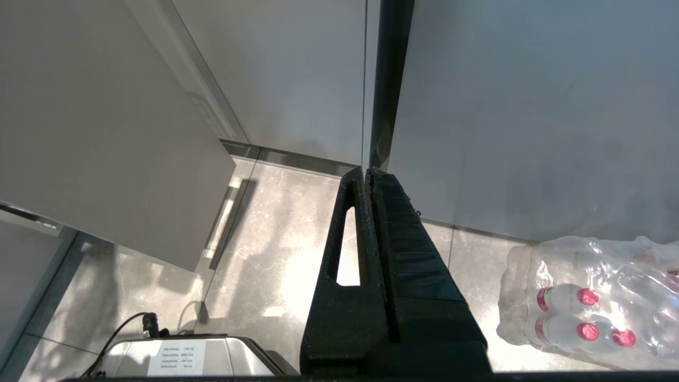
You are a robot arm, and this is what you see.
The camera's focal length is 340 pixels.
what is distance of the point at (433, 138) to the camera 545 millimetres.
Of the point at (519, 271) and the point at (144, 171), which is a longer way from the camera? The point at (519, 271).
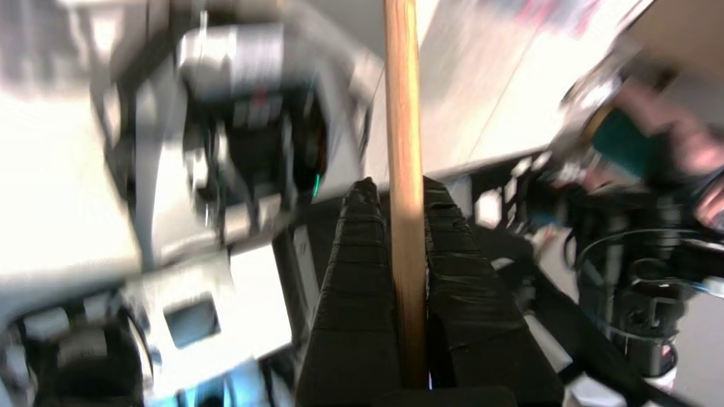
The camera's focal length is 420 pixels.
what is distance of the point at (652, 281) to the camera 532 millimetres.
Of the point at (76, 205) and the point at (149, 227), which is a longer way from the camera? The point at (76, 205).
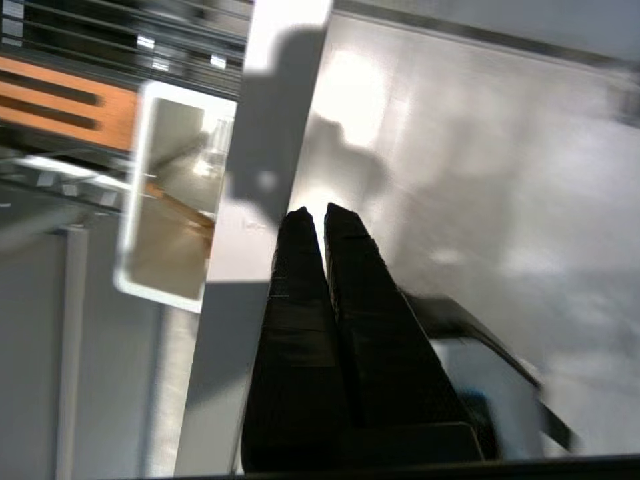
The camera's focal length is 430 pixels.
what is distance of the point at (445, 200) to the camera 867 millimetres.
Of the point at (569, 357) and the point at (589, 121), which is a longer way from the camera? The point at (569, 357).
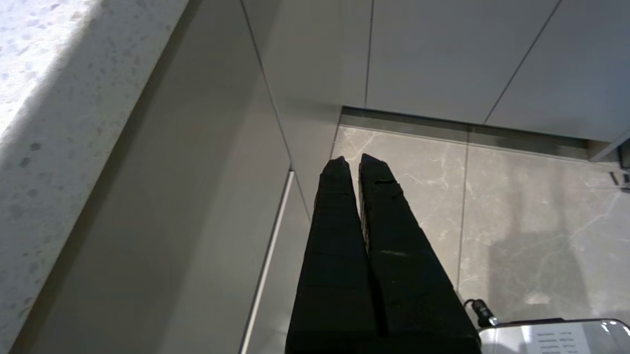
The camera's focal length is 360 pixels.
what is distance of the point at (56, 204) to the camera 129 millimetres.
